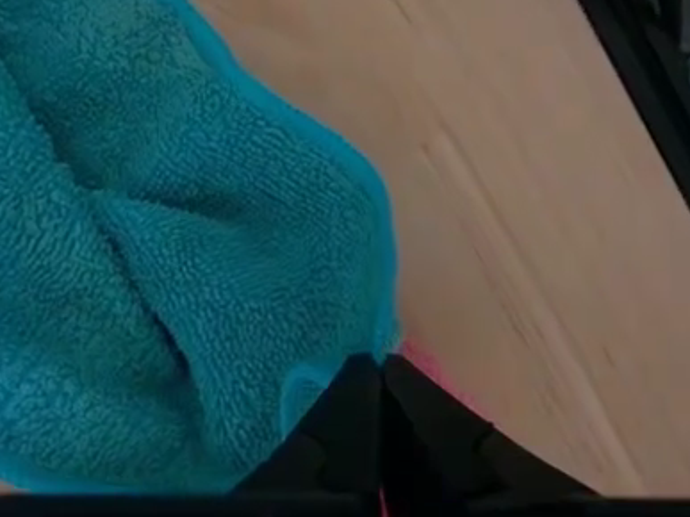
- camera range gap point <616, 47> over point <54, 391>: 56 mm
- farther target (point <120, 309>, point <314, 72>): Point <314, 72>
- point <280, 204> vs point <517, 189> closest: Point <280, 204>
- depth reading for point <15, 275>: 137 mm
- Euclidean point <120, 309>–point <314, 72>: 88 mm
- true distance point <15, 275> to point <280, 204>: 67 mm
